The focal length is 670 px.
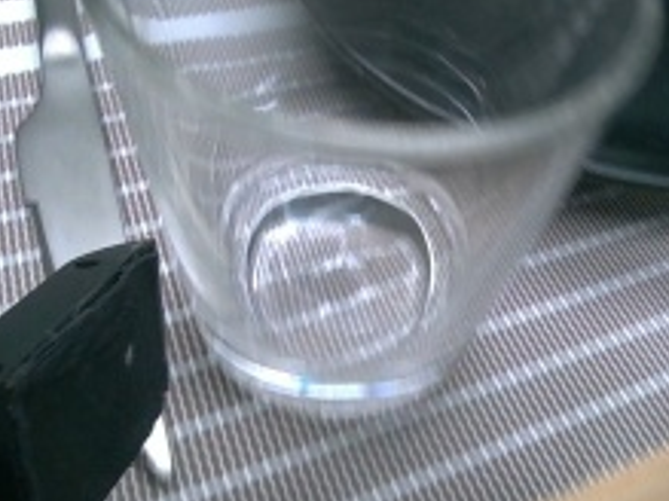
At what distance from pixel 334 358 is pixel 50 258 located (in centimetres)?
6.7

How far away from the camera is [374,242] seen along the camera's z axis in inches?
5.69

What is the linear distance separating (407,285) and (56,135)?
9.7cm

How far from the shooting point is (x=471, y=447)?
133 mm

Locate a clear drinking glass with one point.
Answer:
(371,160)

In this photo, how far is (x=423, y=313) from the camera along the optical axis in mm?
141

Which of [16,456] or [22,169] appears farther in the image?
[22,169]

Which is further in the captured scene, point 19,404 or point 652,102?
point 652,102

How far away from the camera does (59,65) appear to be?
18.4cm

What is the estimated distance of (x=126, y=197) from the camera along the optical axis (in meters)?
0.163

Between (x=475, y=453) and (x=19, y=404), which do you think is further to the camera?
(x=475, y=453)

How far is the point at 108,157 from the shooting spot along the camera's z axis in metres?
0.169

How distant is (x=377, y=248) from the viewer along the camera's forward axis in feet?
0.473

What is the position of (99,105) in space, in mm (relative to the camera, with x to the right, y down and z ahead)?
(-62, -39, 179)

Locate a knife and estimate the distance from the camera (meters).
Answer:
[65, 160], 0.165 meters

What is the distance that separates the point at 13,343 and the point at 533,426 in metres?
0.103

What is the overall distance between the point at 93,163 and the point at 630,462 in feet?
0.460

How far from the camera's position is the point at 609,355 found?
0.147 m

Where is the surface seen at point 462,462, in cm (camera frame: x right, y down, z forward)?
(2.6, 4.2, 13.1)
